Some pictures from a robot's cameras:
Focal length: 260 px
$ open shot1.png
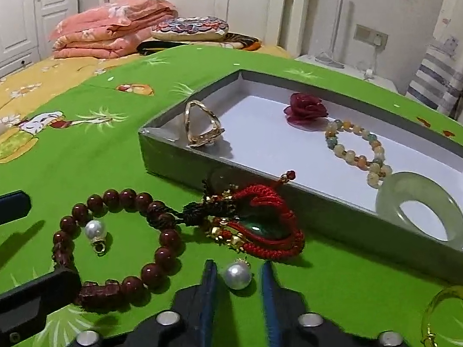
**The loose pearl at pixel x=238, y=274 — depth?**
about 0.121 m

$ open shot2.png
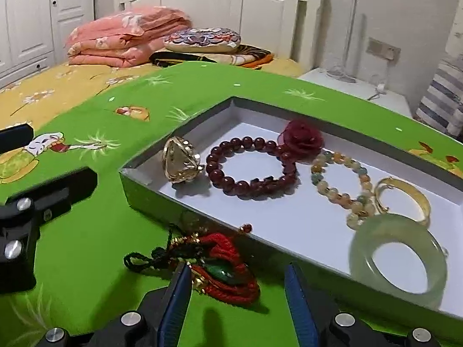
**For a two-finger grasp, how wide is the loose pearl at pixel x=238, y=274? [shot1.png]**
about 0.014 m

